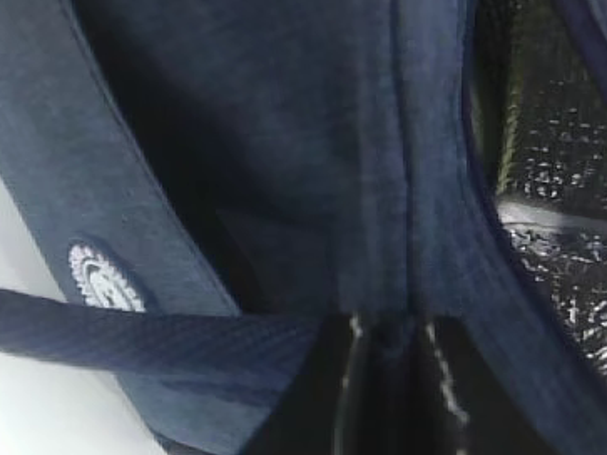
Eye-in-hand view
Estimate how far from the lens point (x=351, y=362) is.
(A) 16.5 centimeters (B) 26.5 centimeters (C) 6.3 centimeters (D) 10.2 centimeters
D
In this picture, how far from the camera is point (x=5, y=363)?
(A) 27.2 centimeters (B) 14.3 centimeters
A
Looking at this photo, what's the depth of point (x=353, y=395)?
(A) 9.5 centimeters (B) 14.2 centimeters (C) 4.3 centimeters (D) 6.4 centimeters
A
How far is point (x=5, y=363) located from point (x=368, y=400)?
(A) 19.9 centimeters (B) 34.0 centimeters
A
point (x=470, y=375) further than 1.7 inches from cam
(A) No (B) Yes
B
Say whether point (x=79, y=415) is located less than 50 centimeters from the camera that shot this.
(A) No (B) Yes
B
